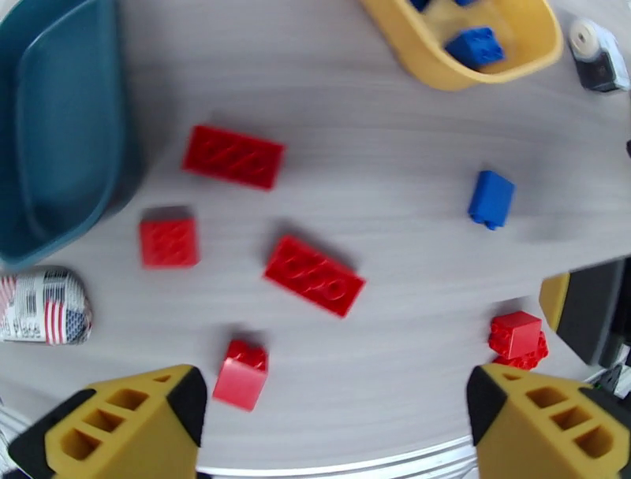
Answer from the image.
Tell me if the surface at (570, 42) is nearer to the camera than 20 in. Yep.
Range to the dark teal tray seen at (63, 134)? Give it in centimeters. 19.8
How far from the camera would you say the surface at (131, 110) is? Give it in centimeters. 20.8
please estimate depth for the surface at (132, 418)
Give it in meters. 0.055
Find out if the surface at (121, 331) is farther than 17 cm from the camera Yep.
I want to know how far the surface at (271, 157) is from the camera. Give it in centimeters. 21.2
